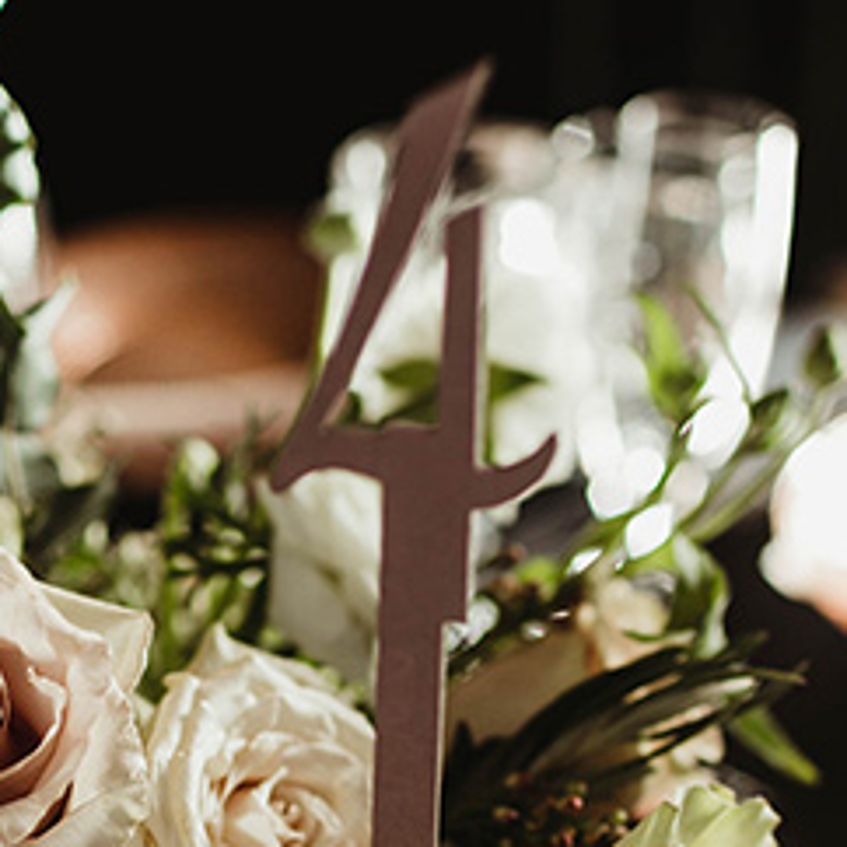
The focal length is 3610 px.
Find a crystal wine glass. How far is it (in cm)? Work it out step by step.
Position in the image: (680, 257)
Opposite edges: (649, 491), (698, 92)
Apparent size = sqrt((698 - 649)^2 + (491 - 92)^2) = 402 px
Real size ≈ 12.2 cm
Depth = focal length * real size / apparent size = 3610 * 12.2 / 402 = 109.6 cm
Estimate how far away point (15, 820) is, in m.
0.586
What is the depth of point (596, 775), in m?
0.681
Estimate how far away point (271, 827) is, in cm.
61.8
